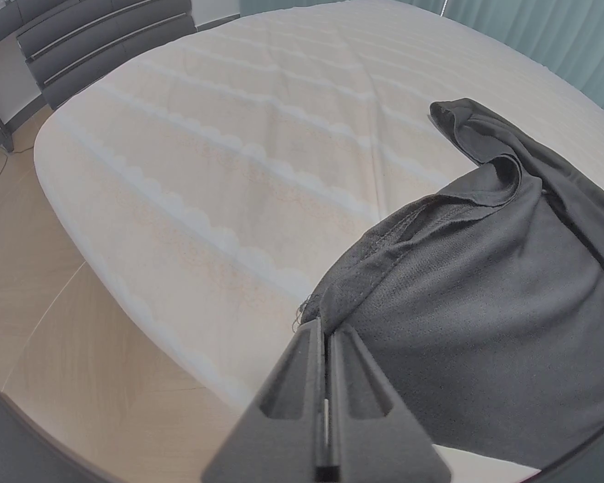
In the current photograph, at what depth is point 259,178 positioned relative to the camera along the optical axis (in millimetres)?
187

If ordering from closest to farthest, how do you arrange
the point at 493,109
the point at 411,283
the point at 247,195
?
the point at 411,283, the point at 247,195, the point at 493,109

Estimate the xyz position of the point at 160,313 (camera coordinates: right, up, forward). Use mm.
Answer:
(-93, -49, 145)

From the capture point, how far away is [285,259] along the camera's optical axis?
6.24 inches

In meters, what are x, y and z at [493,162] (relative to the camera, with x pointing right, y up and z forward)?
(0.191, 0.073, 0.183)

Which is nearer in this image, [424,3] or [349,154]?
[349,154]

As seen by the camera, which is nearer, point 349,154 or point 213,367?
point 213,367

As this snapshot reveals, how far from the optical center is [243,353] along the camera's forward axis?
5.31 inches

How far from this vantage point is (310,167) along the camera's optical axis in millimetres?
193

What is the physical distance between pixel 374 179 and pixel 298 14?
573 mm

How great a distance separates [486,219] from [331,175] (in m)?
0.128

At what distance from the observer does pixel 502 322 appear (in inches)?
4.54

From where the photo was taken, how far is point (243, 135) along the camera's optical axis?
208 mm

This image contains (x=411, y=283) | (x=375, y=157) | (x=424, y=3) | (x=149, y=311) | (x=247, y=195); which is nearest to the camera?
(x=411, y=283)

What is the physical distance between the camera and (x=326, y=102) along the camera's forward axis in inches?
9.35

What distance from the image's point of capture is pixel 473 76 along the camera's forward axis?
12.56 inches

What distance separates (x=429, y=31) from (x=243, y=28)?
1.775 ft

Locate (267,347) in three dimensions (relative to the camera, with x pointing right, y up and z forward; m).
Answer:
(-0.021, -0.062, 0.136)

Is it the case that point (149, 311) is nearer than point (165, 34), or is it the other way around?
point (149, 311)

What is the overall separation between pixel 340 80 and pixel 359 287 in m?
0.275

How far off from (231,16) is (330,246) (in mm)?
2431

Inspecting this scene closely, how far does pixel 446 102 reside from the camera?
0.706ft

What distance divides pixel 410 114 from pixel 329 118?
0.104 m
